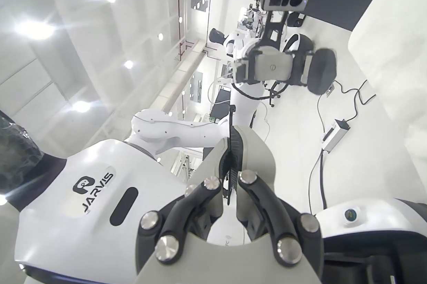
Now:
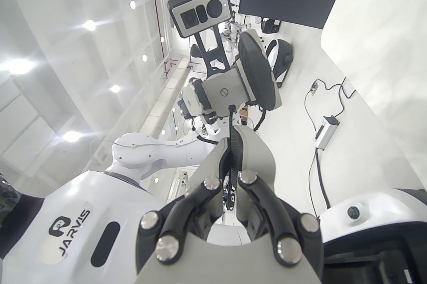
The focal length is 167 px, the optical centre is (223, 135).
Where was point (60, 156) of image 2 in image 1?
[69, 124]
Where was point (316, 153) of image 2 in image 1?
[321, 154]
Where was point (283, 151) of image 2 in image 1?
[288, 148]
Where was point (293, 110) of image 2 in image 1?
[305, 109]
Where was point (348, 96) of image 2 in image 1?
[363, 102]
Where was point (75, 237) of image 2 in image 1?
[98, 196]
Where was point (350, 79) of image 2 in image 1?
[373, 84]
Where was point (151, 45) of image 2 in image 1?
[168, 24]
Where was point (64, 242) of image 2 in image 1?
[87, 199]
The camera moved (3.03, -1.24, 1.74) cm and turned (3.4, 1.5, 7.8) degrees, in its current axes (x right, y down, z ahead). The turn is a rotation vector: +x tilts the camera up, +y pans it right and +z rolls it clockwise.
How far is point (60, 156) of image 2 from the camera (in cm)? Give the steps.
In image 1: (69, 124)
Lens distortion: too large to triangulate
Depth by eye ≈ 273.6 cm
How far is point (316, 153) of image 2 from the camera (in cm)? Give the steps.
In image 1: (321, 154)
Lens distortion: small
Without the rotation = (321, 154) rotated by (-3.4, -1.5, -7.8) degrees = (318, 151)
Shift in x = 318 - 316 = 2 px, too small to triangulate
Depth by eye ≈ 144.0 cm
